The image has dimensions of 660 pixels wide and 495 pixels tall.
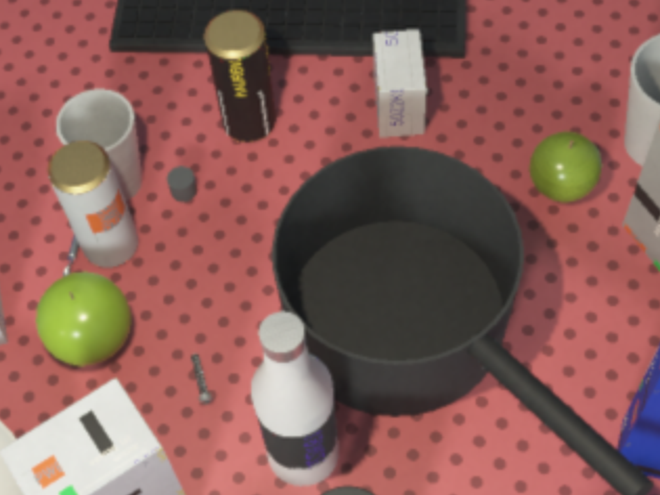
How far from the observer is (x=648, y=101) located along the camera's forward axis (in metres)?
1.004

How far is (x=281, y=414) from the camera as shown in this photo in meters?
0.825

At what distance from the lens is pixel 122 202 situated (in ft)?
3.305

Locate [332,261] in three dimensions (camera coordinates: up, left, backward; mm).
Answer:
(-13, -1, -1052)

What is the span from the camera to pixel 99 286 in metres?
0.975

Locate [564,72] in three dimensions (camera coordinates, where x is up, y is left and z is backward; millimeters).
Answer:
(169, -227, -1152)

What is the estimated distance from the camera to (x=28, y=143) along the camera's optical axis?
44.80 inches

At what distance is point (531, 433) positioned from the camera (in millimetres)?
967

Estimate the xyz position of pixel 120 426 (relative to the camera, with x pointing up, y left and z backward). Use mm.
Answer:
(-126, 147, -803)

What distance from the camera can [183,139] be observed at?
1.132m

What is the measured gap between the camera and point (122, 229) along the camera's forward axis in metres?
1.023

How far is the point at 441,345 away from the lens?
1.006m
